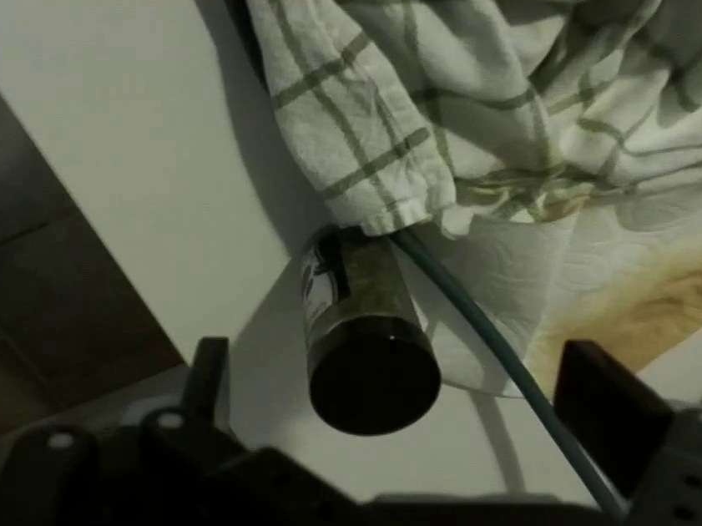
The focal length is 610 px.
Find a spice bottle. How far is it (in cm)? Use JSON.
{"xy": [366, 328], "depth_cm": 20.7}
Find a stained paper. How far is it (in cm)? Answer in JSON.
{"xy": [686, 294], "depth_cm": 29.3}
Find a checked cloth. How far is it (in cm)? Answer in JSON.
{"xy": [486, 102], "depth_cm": 20.4}
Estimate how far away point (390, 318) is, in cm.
21.1
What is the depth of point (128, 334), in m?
1.17
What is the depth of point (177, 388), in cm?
116.9
